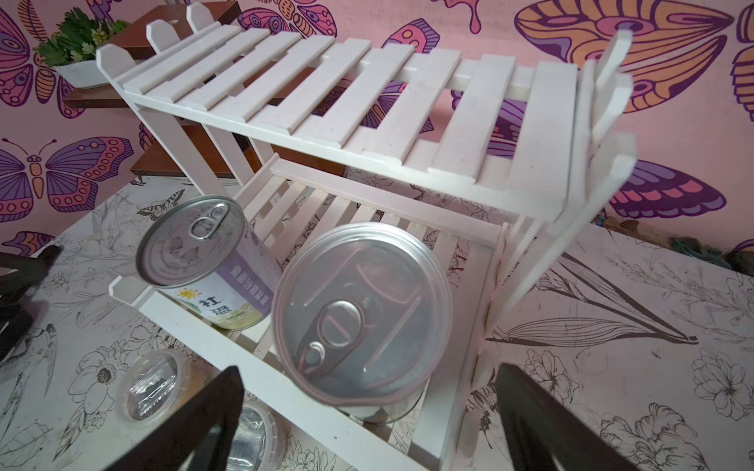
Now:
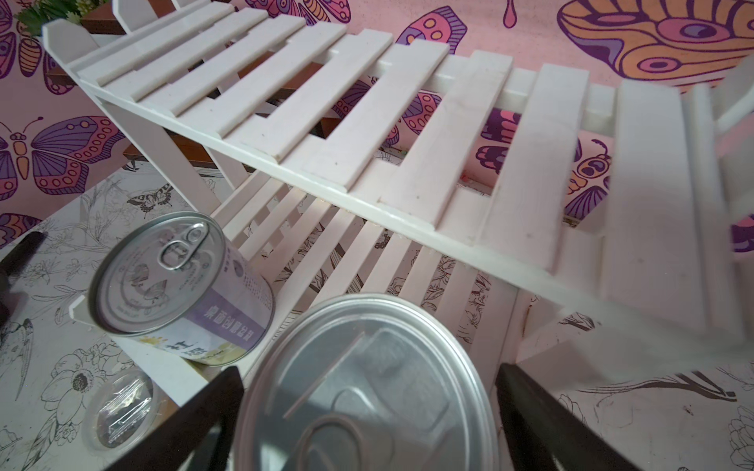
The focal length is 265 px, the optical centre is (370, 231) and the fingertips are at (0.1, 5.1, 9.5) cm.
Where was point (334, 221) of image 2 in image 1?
[331, 209]
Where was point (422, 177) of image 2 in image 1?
[392, 133]
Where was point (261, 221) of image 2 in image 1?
[265, 214]
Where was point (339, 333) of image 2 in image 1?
[340, 250]
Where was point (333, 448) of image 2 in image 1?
[341, 316]
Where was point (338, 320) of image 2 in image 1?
[338, 241]
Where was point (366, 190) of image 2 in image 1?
[354, 145]
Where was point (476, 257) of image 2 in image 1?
[430, 180]
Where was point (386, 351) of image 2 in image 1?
[374, 259]
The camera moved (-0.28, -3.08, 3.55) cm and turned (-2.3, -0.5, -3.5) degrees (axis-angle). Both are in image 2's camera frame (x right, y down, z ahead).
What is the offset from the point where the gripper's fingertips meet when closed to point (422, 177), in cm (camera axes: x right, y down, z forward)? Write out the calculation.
Match in image 1: (392, 133)
Lens distortion: small, but non-square pixels can throw off triangulation
Depth by eye ~ 8.9 cm
Right of the camera = (x - centre x) * depth / focal length = (422 - 370) * 8.9 / 265 = 1.7 cm
Down from the camera = (y - centre y) * depth / focal length = (177 - 231) * 8.9 / 265 = -1.8 cm
Offset = (right, down, depth) - fingertips = (1.7, -1.8, 8.9) - (0.1, 5.1, 9.5) = (1.6, -6.9, -0.6) cm
Between the fingers? no
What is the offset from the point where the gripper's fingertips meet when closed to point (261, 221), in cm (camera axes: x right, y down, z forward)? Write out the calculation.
Match in image 1: (265, 214)
Lens distortion: small
With the camera's turn undone = (265, 214) rotated by (2.3, 0.5, 3.5) degrees = (269, 197)
Disparity in y = 197 - 221 = -24 px
Pixels from centre = 197 - 231 = -34 px
Depth = (focal length * move down - pixels from centre * move ahead) / disparity = (265 * (-3.08) - (-34) * 3.55) / (-24) = (-816.2 - (-120.7)) / (-24) = -695.5 / (-24) = 29.0 cm
Right of the camera = (x - centre x) * depth / focal length = (261 - 370) * 29.0 / 265 = -11.9 cm
Down from the camera = (y - centre y) * depth / focal length = (221 - 231) * 29.0 / 265 = -1.1 cm
Offset = (right, down, depth) - fingertips = (-11.9, -1.1, 29.0) - (0.1, 5.1, 9.5) = (-12.0, -6.2, 19.5) cm
Between the fingers? no
